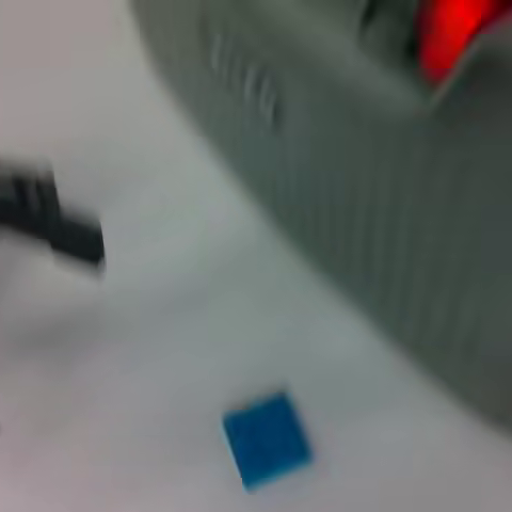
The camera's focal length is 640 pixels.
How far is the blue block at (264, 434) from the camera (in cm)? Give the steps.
Actual size ≈ 3.2 cm
Opposite edges: (253, 404), (280, 476)
Apparent size = √((280 − 253)² + (476 − 404)²) = 77 px
Distance = focal length × actual size ÷ apparent size = 640 × 3.2 ÷ 77 = 26.6 cm
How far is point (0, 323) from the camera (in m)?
0.319
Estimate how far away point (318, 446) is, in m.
0.276
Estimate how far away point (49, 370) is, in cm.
30.5
